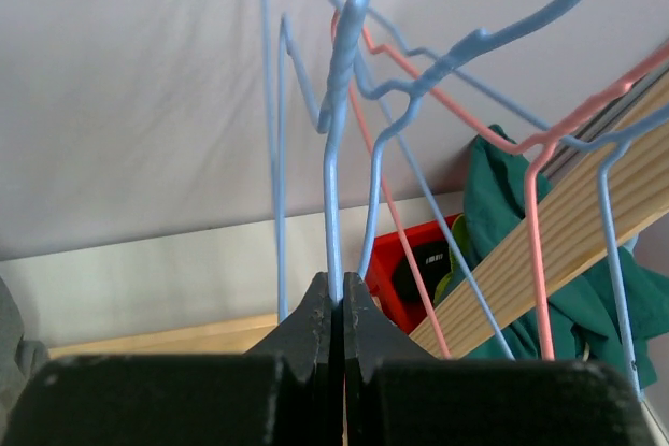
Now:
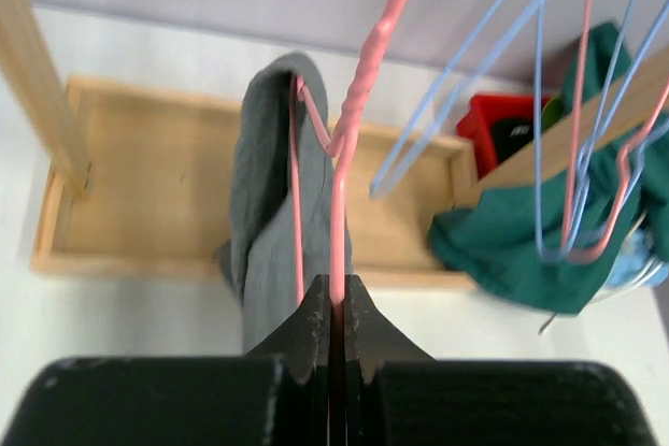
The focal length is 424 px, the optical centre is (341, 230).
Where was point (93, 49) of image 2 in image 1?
out of view
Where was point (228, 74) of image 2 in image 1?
[78, 293]
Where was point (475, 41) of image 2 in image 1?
[359, 179]
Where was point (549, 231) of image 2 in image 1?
hidden
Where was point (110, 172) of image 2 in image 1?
out of view
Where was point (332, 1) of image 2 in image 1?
[178, 190]
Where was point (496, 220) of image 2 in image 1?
hidden
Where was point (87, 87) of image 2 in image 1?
out of view
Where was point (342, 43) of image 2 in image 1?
[212, 219]
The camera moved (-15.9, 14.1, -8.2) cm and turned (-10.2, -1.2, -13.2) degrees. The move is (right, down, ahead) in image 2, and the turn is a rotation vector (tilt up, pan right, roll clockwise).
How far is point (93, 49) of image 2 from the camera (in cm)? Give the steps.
In image 1: out of view, so can't triangulate
Depth by eye ≈ 57.6 cm
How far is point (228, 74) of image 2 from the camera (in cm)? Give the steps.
In image 1: (78, 293)
Lens distortion: small
Without the rotation = (78, 293) rotated by (10.2, 1.2, 13.2) degrees = (91, 158)
Shift in x = 91 - 228 = -137 px
Pixels from centre = 91 - 341 = -250 px
Depth = (focal length * move right - pixels from centre * move ahead) / shift = (424 * (-15.9) - (-250) * (-8.2)) / (-137) = (-6741.6 - 2050) / (-137) = -8791.6 / (-137) = 64.2 cm
